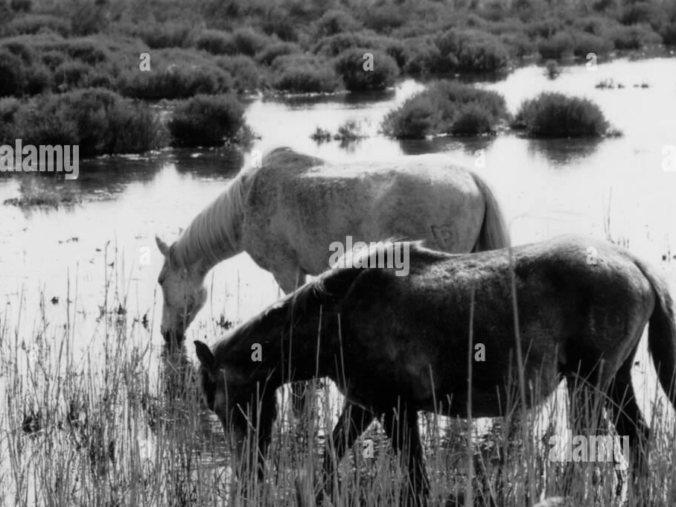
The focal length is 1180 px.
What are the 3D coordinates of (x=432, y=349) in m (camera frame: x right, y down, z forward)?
(0.39, 0.39, 4.83)

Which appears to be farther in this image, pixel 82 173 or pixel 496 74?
pixel 496 74

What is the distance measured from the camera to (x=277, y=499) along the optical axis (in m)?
4.28

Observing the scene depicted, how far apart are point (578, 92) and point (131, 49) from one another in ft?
33.6

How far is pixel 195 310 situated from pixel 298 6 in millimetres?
28780

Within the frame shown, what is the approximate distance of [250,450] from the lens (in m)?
4.97

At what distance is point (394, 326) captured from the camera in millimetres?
4844

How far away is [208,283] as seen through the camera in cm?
936

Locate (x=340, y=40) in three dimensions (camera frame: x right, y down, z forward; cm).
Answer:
(6, -481, 2681)

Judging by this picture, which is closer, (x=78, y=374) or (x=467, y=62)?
(x=78, y=374)

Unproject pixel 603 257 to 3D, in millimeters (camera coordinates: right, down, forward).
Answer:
(1081, 15, 4776)

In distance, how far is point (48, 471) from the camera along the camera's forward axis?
5043 mm

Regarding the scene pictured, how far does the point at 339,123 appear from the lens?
57.7 feet

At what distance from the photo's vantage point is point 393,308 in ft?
15.9

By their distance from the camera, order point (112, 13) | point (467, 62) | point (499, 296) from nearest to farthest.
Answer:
1. point (499, 296)
2. point (467, 62)
3. point (112, 13)

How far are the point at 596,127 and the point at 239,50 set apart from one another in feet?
44.6

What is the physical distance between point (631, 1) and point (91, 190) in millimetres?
25363

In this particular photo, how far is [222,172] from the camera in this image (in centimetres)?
1461

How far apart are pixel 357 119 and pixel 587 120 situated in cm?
359

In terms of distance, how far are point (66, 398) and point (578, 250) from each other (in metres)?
2.69

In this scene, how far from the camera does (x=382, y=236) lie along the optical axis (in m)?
7.10

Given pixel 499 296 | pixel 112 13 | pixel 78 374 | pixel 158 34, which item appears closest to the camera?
pixel 499 296

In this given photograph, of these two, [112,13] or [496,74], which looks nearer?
[496,74]
